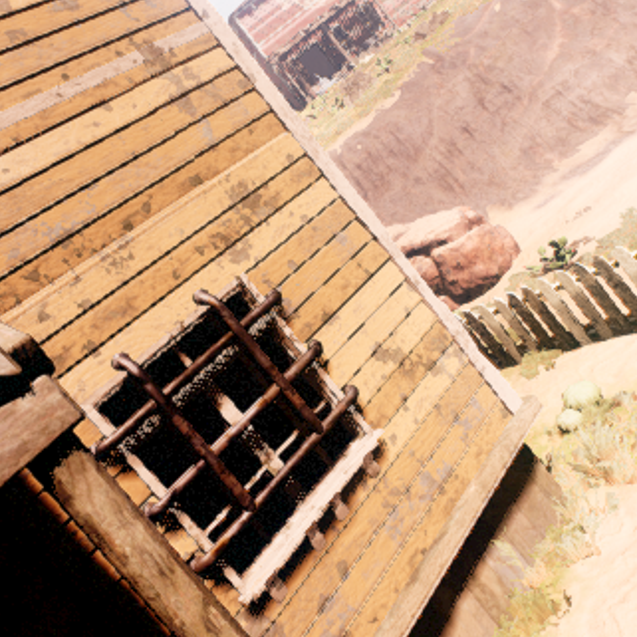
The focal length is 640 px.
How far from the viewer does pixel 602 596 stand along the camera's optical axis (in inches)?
182

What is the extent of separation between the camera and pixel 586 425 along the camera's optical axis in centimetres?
638

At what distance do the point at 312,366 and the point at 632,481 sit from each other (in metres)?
2.94

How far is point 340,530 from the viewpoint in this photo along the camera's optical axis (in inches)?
167

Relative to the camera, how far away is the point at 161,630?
3521mm

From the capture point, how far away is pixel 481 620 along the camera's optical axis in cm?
479

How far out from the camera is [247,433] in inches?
163

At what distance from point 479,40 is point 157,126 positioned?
693 inches

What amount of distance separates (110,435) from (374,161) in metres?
16.8

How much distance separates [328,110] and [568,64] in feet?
34.9

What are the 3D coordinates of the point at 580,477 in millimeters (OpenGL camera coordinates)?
(2217, -1336, -5571)

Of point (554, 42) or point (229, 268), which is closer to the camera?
point (229, 268)

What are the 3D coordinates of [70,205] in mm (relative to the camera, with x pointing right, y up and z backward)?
(-1562, 717, -3893)

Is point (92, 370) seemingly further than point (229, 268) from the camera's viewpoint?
No

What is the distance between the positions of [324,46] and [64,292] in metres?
34.4

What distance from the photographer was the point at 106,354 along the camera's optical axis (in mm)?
3765

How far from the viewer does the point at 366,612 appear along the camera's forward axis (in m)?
4.21

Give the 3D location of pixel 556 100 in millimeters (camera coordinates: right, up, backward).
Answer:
(6637, 6170, -17861)

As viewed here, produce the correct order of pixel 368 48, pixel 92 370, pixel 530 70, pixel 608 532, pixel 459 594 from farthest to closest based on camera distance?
1. pixel 368 48
2. pixel 530 70
3. pixel 608 532
4. pixel 459 594
5. pixel 92 370

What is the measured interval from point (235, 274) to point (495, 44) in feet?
57.7

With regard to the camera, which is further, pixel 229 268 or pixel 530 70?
pixel 530 70

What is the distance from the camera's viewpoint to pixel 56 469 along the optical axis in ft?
5.48

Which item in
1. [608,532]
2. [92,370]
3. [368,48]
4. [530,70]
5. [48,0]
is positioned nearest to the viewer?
[92,370]
